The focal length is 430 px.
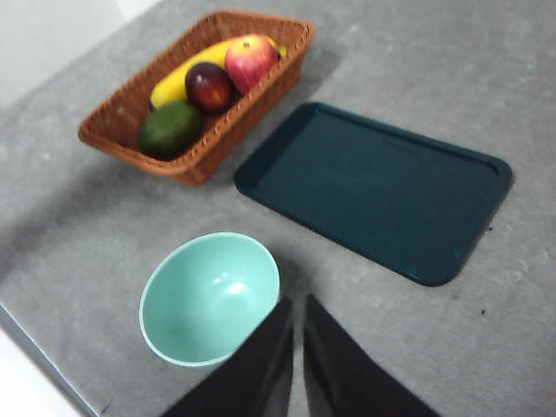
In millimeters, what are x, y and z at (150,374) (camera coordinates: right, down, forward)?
(-113, 147, 391)

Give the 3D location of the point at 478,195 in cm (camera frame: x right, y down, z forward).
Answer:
(19.6, -1.3, 41.5)

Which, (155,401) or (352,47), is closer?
(155,401)

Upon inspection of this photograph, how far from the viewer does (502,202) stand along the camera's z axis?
410 millimetres

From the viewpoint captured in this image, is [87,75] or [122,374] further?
[87,75]

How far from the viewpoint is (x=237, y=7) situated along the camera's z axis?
2.511 ft

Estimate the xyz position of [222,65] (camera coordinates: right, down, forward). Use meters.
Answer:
(-0.072, -0.189, 0.574)

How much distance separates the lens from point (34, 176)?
0.599 metres

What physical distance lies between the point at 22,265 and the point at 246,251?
0.285m

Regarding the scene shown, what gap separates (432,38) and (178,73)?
1.144ft

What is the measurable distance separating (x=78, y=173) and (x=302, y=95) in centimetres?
31.4

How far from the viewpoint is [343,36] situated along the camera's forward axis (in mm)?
638

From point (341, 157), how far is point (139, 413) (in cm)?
32.0

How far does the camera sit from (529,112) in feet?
1.539

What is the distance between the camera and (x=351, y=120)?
1.700ft

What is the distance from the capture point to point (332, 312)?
0.384m

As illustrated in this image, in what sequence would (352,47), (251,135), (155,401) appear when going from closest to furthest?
(155,401) → (251,135) → (352,47)

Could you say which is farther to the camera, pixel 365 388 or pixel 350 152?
pixel 350 152

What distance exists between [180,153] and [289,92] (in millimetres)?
170

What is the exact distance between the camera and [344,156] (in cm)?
48.8

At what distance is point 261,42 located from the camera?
54.1 centimetres

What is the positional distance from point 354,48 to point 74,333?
50.1 centimetres

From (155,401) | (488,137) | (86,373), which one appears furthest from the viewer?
(488,137)
